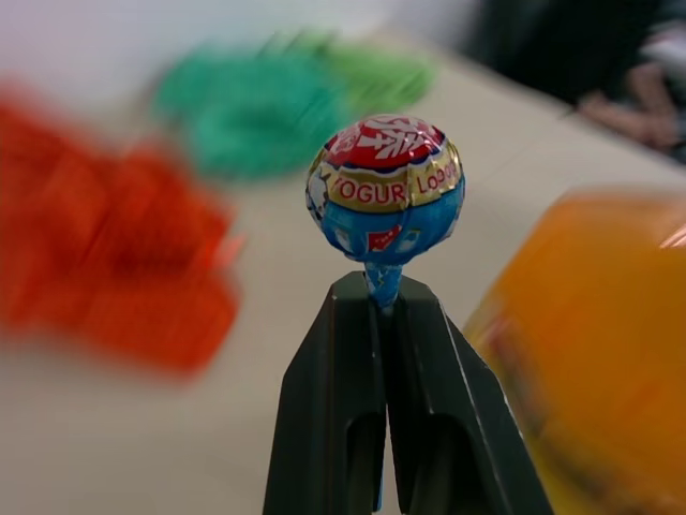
Measure the width of the lollipop from the image.
1.1 inches
From the camera, how far is the lollipop?
1. 2.7 inches 2. 1.3 inches 3. 0.6 inches
1.
